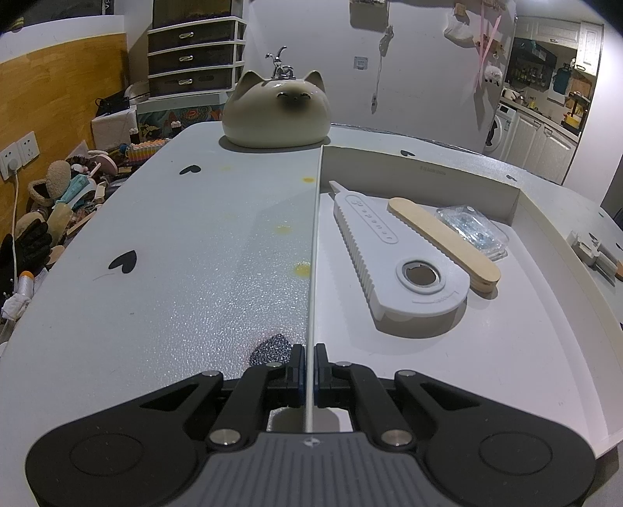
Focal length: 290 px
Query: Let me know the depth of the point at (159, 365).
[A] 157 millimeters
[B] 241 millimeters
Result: A
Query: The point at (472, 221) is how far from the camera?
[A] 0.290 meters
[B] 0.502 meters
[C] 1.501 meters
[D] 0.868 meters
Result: A
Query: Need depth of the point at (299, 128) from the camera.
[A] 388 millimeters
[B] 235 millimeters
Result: A
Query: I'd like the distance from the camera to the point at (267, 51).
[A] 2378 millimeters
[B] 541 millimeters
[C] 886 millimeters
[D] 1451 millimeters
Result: C
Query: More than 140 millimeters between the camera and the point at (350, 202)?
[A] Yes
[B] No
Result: A
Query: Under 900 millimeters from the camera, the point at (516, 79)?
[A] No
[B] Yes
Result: A
